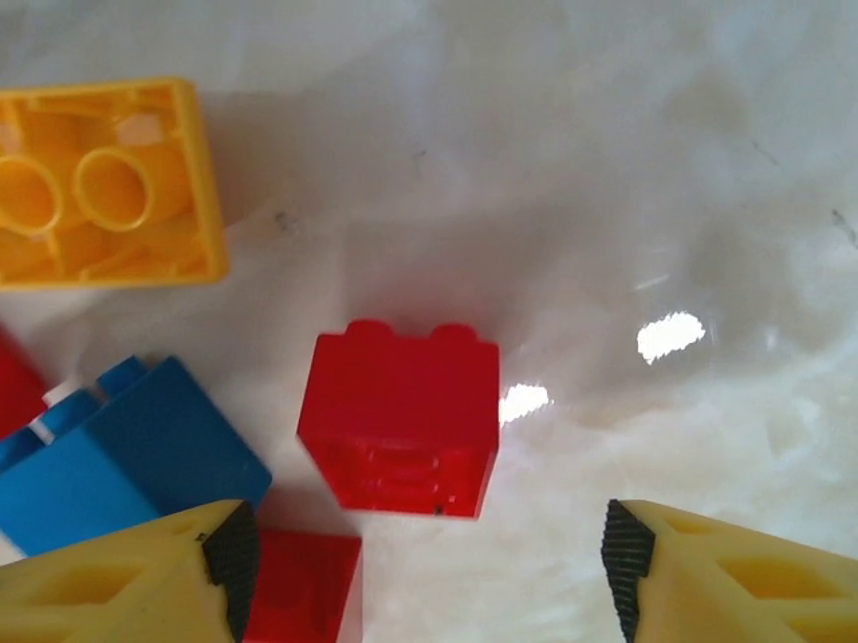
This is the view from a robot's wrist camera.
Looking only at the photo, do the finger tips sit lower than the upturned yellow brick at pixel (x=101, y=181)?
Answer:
yes
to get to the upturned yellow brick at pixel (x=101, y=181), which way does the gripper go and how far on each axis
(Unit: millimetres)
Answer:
54 mm to the left / 57 mm up / 18 mm forward
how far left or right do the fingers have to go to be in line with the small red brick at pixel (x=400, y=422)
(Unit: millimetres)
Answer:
5 mm to the left
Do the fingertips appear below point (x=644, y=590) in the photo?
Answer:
no
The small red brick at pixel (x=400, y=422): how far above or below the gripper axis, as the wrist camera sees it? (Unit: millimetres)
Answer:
23 mm up
